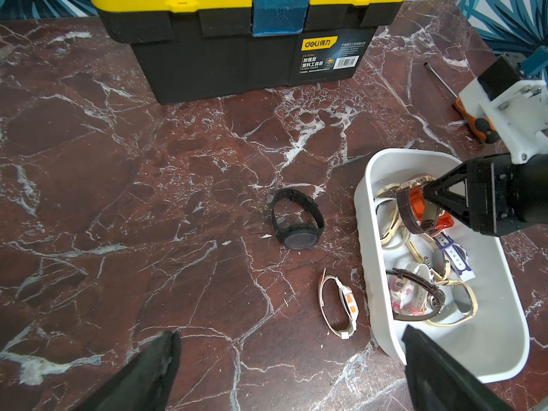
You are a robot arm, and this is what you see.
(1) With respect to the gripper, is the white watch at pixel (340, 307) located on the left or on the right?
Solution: It's right for the white watch at pixel (340, 307).
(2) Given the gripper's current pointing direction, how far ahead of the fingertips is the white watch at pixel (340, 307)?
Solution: Looks like 14.2 centimeters.
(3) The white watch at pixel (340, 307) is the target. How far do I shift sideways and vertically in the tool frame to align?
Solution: The gripper should go 6.1 centimeters to the right and 14.4 centimeters down.
